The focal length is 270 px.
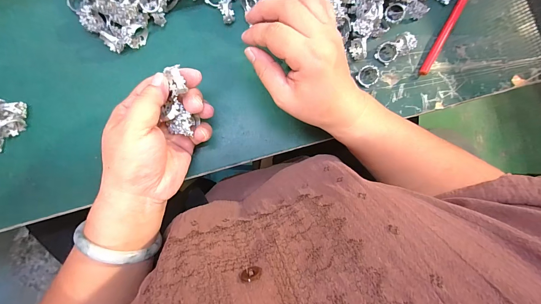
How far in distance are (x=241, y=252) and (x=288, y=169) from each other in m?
0.122

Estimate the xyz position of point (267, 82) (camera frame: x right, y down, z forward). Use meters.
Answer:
(-0.003, -0.061, 0.234)

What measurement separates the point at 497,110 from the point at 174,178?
144.0 centimetres

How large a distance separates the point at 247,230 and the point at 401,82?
24.5 centimetres

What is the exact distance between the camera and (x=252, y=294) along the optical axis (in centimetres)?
15.3

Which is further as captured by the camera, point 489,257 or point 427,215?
point 427,215

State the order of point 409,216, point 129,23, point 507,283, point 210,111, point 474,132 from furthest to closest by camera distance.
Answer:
point 474,132 > point 129,23 > point 210,111 > point 409,216 > point 507,283

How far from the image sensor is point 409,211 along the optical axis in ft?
0.597

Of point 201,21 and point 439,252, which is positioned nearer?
point 439,252

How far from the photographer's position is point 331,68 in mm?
209

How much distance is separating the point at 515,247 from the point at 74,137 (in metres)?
0.368

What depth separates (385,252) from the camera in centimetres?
15.7

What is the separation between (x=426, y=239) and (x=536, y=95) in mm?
1520

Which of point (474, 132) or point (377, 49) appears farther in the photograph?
point (474, 132)

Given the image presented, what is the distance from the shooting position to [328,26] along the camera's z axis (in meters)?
0.220

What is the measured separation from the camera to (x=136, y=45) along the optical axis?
275 millimetres

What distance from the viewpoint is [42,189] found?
258 mm

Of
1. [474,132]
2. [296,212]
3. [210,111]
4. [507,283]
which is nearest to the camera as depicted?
[507,283]

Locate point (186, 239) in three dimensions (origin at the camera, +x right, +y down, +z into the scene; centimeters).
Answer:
(-6.4, 6.8, 20.6)

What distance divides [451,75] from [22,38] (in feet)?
1.538

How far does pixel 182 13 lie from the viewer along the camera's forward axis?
28.7 cm

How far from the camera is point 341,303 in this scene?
0.146 metres

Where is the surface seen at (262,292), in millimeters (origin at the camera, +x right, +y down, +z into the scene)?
(-5, 81, 153)
